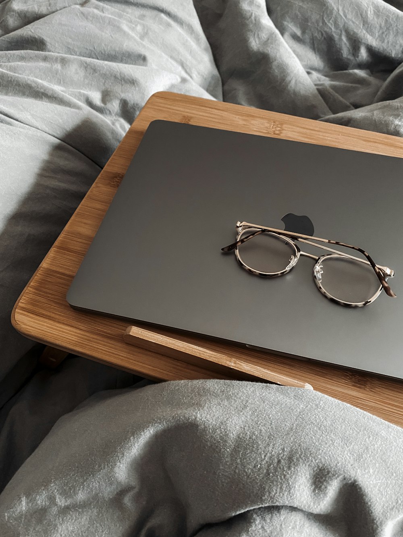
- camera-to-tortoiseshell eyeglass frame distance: 0.497 m.
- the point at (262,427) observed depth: 0.401 m.
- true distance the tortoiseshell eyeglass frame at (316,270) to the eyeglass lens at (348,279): 0.027 m.
